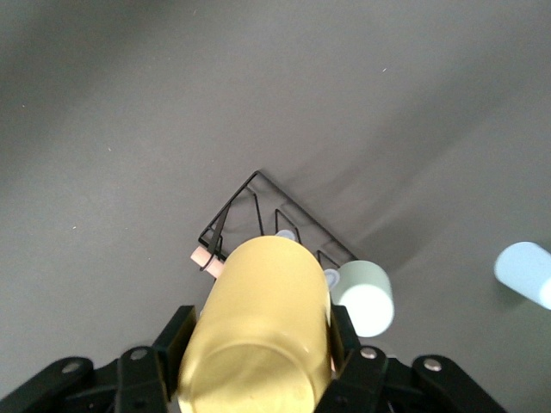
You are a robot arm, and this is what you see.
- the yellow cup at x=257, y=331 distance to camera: 0.120 m
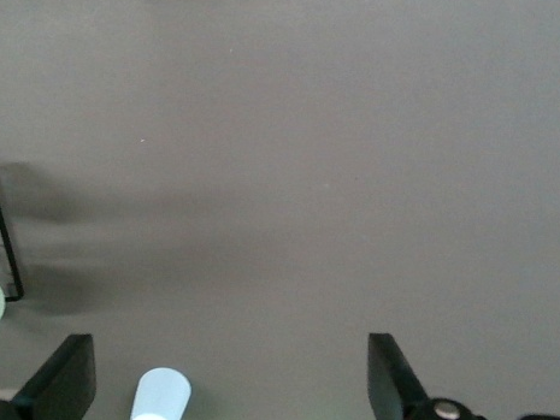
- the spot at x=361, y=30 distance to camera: 0.535 m
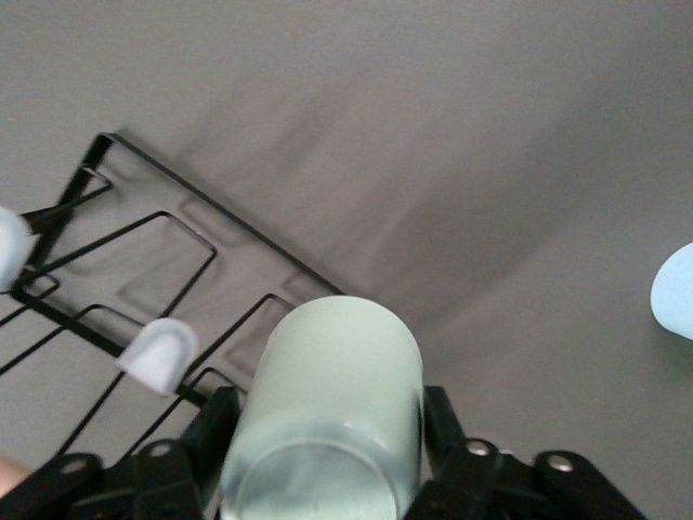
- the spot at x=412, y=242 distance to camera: 0.294 m
